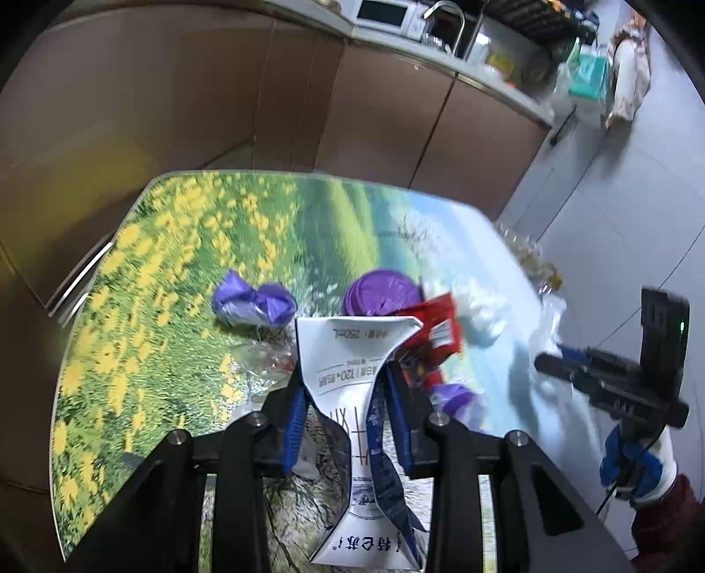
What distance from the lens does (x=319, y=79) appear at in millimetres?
702

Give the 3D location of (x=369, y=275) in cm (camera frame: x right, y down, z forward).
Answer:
(1.8, -2.0, 24.8)

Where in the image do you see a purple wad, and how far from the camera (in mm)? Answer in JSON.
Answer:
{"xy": [254, 302], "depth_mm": 189}

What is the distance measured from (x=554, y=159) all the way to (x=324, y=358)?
114.2 centimetres

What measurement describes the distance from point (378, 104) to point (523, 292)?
0.959 m

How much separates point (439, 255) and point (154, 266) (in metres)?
0.333

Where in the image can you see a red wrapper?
(434, 342)

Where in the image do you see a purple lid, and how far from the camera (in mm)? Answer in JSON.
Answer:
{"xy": [381, 293], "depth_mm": 241}

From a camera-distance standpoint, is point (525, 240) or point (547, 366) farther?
point (525, 240)

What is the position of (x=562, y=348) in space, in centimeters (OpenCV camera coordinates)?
(21.0, 5.1, 20.2)

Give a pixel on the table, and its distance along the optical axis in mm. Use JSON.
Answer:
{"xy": [176, 247], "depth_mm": 238}

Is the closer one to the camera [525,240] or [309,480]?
[309,480]

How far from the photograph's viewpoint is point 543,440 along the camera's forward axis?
19.7 centimetres

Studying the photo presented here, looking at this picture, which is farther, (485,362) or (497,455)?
(485,362)

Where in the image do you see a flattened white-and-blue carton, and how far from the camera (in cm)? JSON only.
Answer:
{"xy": [348, 397], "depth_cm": 9.8}

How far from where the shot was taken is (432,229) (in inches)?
14.64

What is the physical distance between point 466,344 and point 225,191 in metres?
0.345

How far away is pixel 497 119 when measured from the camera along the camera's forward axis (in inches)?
31.28

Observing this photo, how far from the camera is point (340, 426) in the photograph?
94 mm

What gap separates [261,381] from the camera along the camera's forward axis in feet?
0.603

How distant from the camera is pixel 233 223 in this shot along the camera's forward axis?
280 mm

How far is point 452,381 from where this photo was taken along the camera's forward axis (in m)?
0.222
